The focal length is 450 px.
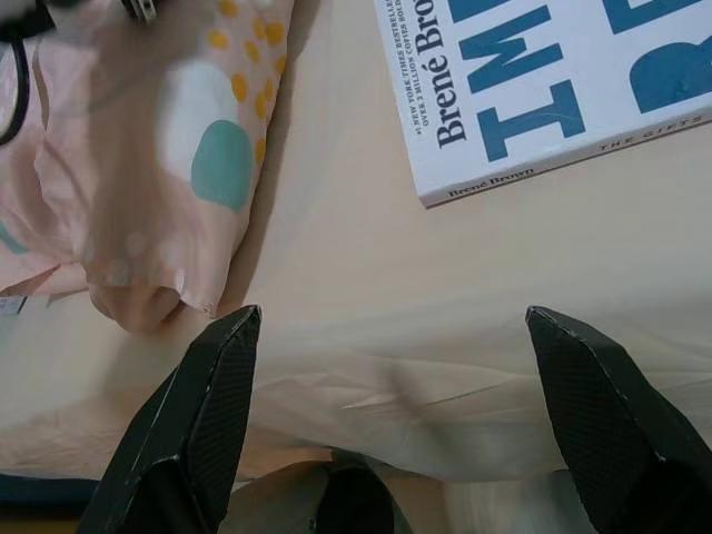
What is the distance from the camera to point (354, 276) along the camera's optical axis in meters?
0.231

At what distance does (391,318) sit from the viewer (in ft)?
0.703

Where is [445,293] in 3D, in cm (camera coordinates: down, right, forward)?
(1.4, 3.9, 20.5)

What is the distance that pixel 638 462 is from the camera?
68mm

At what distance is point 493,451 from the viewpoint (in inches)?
9.87

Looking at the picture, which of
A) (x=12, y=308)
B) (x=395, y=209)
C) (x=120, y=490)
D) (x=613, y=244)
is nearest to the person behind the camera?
(x=120, y=490)

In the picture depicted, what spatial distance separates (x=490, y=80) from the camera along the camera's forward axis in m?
0.209

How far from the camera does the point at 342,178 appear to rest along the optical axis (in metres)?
0.262

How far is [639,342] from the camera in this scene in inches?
6.96

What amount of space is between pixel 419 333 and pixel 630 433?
13.8 centimetres

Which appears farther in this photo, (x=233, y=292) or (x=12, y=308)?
(x=12, y=308)

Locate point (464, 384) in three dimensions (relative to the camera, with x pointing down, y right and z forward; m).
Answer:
(0.058, 0.050, 0.213)

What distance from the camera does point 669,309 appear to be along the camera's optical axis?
0.551 ft

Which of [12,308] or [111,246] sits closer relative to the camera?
[111,246]

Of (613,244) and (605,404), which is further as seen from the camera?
(613,244)

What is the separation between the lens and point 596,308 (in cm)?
17.6

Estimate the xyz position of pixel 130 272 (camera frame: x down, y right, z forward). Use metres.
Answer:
(0.006, -0.136, 0.268)

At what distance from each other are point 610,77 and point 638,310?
3.84 inches

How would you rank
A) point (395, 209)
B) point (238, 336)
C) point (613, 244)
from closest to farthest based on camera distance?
point (238, 336) → point (613, 244) → point (395, 209)

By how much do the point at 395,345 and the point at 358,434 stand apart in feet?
0.274

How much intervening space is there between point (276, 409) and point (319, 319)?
0.223ft

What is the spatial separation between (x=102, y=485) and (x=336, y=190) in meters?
0.212

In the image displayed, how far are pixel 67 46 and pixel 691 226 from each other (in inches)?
13.14
